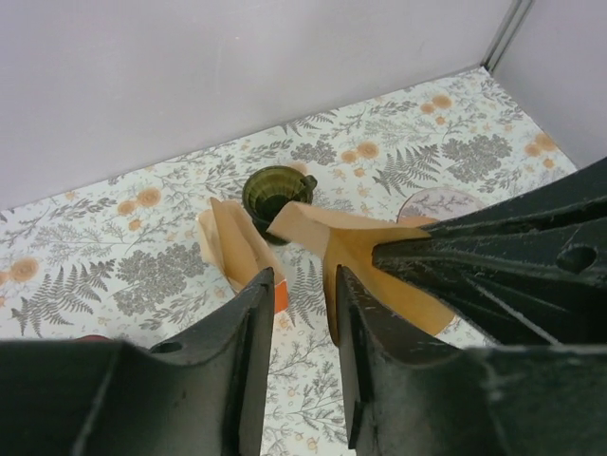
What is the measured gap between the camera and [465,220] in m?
0.132

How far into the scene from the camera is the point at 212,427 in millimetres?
64

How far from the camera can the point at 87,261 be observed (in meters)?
0.584

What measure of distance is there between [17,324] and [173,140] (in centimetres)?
36.9

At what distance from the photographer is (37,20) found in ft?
1.397

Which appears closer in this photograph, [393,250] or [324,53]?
[393,250]

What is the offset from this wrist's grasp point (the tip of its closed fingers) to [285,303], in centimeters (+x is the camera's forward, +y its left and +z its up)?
(39.0, 3.3, -8.8)

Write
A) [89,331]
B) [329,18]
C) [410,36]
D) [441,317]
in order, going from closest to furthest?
1. [441,317]
2. [89,331]
3. [329,18]
4. [410,36]

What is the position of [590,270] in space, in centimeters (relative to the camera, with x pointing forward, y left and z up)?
(9.1, -7.0, -1.0)

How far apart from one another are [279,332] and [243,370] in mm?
473

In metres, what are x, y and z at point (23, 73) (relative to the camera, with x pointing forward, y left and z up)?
(0.464, 0.361, 0.196)

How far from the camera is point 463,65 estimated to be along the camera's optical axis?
83.7 centimetres

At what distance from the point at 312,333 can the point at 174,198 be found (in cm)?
33.1

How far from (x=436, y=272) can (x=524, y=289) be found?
0.100 ft

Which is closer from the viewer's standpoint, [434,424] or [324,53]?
[434,424]

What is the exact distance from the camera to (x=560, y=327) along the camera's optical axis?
0.116 m

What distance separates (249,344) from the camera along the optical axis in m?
0.096

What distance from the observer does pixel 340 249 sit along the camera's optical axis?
0.151m

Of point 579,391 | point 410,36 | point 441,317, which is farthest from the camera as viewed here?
point 410,36

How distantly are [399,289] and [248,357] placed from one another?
92 mm

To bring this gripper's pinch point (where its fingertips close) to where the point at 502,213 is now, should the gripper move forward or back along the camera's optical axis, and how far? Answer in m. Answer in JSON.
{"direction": "back", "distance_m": 0.027}

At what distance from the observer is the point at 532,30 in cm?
75.2

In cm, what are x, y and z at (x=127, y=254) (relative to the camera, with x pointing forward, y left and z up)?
(59.3, 29.1, -4.0)

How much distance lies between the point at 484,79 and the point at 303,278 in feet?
2.026

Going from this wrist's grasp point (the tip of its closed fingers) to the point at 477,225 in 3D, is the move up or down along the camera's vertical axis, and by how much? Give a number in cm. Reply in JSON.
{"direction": "up", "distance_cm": 2.1}

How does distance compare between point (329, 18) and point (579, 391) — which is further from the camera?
point (329, 18)

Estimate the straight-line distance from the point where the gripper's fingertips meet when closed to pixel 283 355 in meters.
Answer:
0.415
